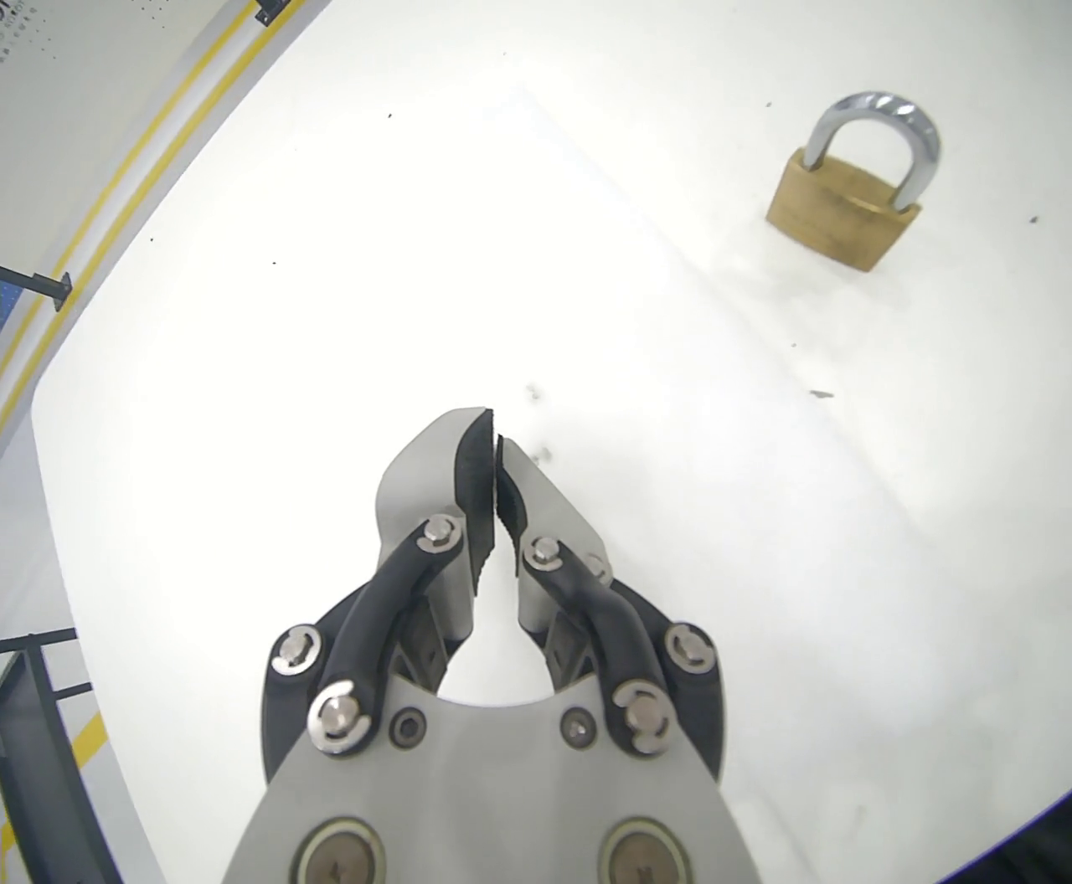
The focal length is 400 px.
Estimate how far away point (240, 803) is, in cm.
21.0
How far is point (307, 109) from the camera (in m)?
0.27
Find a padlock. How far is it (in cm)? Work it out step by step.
Position in the image: (827, 203)
Edge pixels: (805, 147), (917, 203)
Apparent size = √((917 - 805)² + (203 - 147)²) = 125 px
Actual size ≈ 3.8 cm
Distance = focal length · actual size / apparent size = 400 · 3.8 / 125 = 12.2 cm
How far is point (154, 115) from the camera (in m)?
1.39
